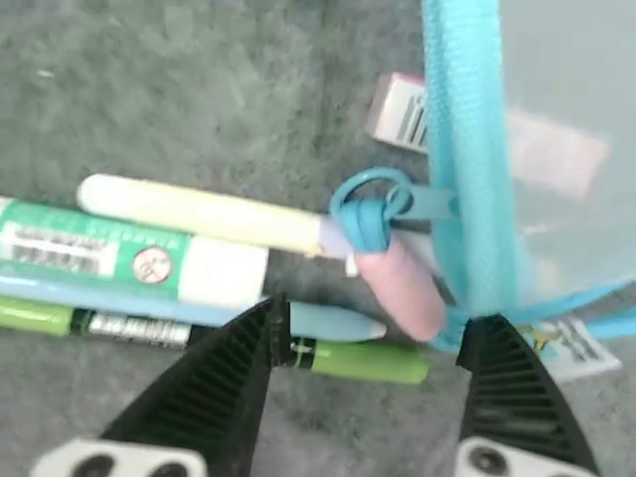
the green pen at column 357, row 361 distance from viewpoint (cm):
15
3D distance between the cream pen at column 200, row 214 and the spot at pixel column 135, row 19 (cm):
5
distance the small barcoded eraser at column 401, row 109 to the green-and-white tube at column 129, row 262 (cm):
8
